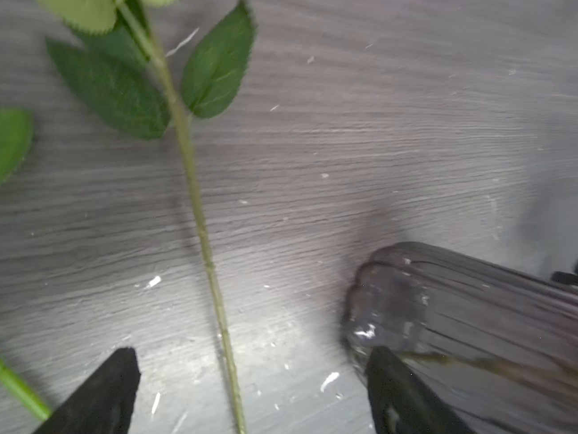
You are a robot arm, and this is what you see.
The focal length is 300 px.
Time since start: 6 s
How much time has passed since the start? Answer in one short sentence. 6 seconds have passed since the start.
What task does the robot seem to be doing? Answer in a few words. Arranging flower stems
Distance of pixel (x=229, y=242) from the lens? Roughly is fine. 168 millimeters.
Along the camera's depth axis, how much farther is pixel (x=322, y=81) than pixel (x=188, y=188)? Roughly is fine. 49 millimeters.
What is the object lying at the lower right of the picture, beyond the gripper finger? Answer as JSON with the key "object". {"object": "clear ribbed vase"}
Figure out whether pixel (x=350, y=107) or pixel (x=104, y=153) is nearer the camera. Pixel (x=104, y=153).
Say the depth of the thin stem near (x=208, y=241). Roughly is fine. 160 millimeters.
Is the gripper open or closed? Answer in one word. Open
